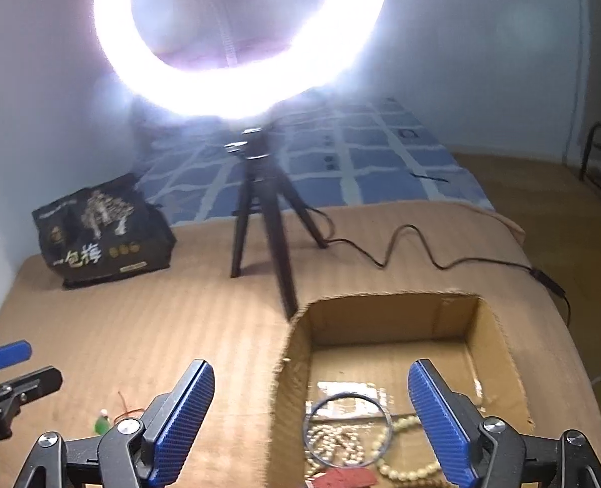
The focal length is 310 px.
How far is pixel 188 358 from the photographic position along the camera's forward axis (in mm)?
302

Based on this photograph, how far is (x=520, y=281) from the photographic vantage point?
32.1 centimetres

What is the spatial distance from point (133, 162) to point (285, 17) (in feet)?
3.367

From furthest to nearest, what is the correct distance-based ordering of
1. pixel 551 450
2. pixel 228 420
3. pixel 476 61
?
pixel 476 61 → pixel 228 420 → pixel 551 450

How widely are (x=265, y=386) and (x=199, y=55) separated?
307 mm

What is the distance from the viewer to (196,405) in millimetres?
89

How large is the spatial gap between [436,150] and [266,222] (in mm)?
593

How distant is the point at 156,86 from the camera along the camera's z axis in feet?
0.788

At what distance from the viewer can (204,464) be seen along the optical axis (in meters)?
0.205

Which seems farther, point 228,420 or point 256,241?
point 256,241

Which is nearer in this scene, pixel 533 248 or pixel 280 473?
pixel 280 473

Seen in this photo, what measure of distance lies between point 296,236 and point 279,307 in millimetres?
134

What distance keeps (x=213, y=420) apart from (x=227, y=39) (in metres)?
0.332

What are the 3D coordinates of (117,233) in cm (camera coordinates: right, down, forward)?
(-26.9, -2.3, 39.9)

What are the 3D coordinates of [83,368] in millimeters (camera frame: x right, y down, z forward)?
(-282, 148, 301)

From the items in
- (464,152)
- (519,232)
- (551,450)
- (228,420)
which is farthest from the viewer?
(464,152)

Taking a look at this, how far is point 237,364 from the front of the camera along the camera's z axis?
289mm

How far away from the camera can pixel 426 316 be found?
10.11 inches

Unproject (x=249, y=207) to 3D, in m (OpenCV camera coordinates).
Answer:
(-0.055, -0.041, 0.334)

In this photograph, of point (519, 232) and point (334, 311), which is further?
point (519, 232)

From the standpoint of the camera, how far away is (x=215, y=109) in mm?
251

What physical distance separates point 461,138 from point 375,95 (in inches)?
20.71

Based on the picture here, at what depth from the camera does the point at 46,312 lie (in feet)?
1.301
